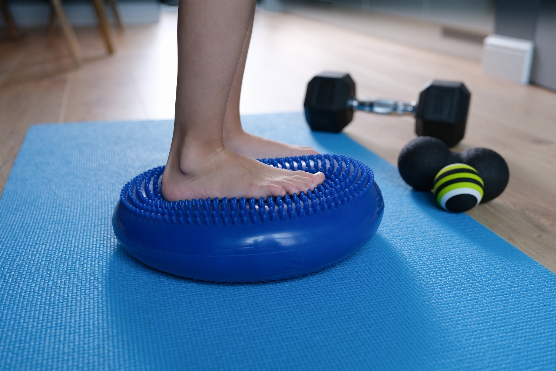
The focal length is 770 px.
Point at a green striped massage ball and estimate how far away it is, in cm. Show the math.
Position in the image: (458, 187)
Opposite edges: (433, 185), (483, 190)
Span in the image = √((483 - 433)² + (190 - 185)²) = 50 px
Actual span ≈ 7.2 cm
Depth = focal length · actual span / span in the image = 770 · 7.2 / 50 = 110.9 cm
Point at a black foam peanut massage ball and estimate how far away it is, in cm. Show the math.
Position in the image: (439, 157)
Opposite edges: (397, 160), (505, 185)
Span in the image = √((505 - 397)² + (185 - 160)²) = 111 px
Actual span ≈ 16.3 cm
Depth = focal length · actual span / span in the image = 770 · 16.3 / 111 = 113.1 cm
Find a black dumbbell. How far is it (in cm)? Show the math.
Position in the image: (427, 112)
Opposite edges: (305, 99), (465, 112)
Span in the image = √((465 - 305)² + (112 - 99)²) = 161 px
Actual span ≈ 29.8 cm
Depth = focal length · actual span / span in the image = 770 · 29.8 / 161 = 142.5 cm
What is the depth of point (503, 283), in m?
0.946
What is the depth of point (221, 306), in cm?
91.2
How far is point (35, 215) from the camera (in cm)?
111.4
